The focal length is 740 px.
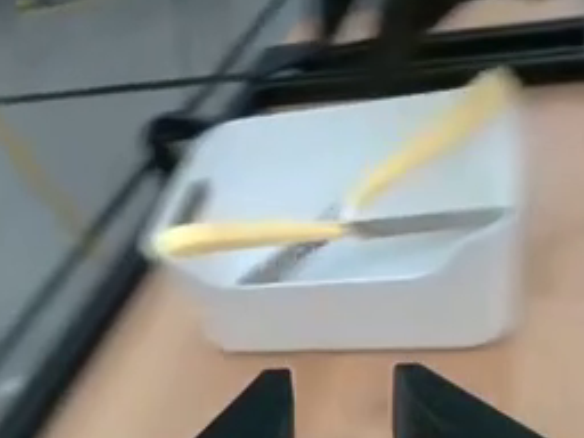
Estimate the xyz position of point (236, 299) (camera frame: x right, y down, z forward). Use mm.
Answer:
(-30, 44, 396)

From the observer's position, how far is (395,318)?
369 mm

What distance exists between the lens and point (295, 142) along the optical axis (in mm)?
473

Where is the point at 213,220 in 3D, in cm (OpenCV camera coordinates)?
(-5.0, 0.1, 46.3)

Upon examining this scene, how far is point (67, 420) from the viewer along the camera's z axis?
42.0cm

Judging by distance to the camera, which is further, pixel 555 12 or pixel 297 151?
pixel 555 12

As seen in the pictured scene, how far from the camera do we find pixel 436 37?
65.4cm

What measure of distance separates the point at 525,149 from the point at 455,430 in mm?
459

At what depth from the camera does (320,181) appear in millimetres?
471

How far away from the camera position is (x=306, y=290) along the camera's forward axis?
374mm

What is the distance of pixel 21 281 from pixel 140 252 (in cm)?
170.8

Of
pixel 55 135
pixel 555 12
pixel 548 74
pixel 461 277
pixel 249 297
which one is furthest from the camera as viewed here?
pixel 55 135

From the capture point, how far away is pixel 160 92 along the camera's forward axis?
2.88 meters

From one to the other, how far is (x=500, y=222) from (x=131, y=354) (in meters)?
0.24

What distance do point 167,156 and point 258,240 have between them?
0.774 ft

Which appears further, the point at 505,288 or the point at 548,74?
the point at 548,74

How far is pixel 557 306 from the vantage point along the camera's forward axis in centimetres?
39.2

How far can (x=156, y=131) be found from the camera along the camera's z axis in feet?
2.04

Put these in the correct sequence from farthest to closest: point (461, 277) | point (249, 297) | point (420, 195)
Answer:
1. point (420, 195)
2. point (249, 297)
3. point (461, 277)

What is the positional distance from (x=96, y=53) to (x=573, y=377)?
336.9cm

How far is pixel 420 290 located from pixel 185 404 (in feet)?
0.49

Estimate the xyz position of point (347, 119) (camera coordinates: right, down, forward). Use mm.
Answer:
(34, -60, 462)

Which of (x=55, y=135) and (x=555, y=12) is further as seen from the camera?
(x=55, y=135)
